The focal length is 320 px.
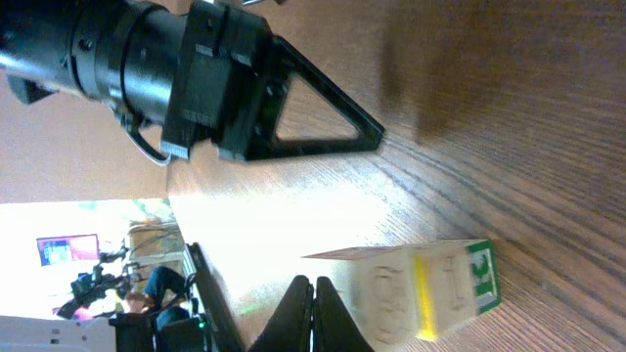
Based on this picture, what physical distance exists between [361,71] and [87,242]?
99.65 inches

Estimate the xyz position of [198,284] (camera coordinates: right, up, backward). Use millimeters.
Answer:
(-186, -182, -525)

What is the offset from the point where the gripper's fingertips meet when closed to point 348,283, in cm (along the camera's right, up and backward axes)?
(1.2, 0.1, -0.5)

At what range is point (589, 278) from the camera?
11.8 centimetres

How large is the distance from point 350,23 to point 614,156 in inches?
6.98

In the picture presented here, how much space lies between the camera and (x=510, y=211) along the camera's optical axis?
0.141 m

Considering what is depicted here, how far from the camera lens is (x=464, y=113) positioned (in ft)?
0.522

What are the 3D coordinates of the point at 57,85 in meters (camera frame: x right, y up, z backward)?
(-0.127, 0.045, -0.157)

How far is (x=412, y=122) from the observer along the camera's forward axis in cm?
18.6

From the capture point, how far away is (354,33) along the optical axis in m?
0.228

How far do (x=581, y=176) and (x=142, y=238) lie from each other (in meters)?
2.389

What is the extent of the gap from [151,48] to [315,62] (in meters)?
0.149

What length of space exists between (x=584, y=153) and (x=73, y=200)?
987 millimetres

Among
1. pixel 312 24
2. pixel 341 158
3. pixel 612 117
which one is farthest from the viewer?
pixel 312 24

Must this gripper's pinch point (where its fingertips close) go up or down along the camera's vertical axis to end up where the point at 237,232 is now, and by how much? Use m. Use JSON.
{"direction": "down", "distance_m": 0.043}

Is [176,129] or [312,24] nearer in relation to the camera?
[176,129]

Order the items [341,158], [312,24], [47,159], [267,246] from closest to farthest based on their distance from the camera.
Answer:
[341,158] < [312,24] < [267,246] < [47,159]

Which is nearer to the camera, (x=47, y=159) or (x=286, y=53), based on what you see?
(x=286, y=53)

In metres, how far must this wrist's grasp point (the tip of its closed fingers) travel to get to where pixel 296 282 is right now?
0.011

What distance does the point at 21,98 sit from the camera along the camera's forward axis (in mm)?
166

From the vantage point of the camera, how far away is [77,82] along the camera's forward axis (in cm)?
15.5

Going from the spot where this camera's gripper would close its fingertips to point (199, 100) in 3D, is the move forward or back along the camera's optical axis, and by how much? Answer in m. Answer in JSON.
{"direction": "forward", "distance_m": 0.035}

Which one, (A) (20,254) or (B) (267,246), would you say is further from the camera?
(A) (20,254)

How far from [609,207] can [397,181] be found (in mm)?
99

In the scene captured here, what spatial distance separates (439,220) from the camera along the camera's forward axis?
171 millimetres

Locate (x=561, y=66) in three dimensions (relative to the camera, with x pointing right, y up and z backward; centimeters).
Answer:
(10.0, 4.3, -12.5)

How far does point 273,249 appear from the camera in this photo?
339 millimetres
